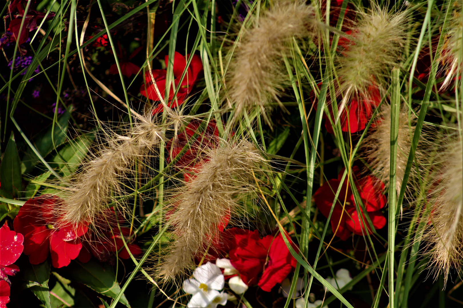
- camera depth of the red petal near x=359, y=224: 23.2 centimeters
- camera range to the clump of ornamental grass near x=208, y=202: 20.0 centimeters
- camera depth of the red geranium flower near x=350, y=210: 24.0 centimeters
- range to the broad green leaf near x=46, y=143: 25.7 centimeters
